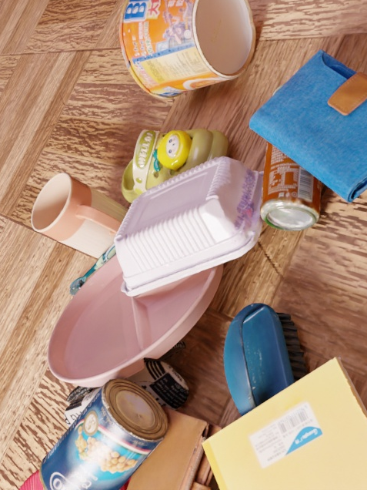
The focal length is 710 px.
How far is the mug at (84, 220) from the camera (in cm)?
90.6
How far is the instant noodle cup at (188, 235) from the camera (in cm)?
74.8
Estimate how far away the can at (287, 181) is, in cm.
70.9
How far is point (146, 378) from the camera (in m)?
0.72
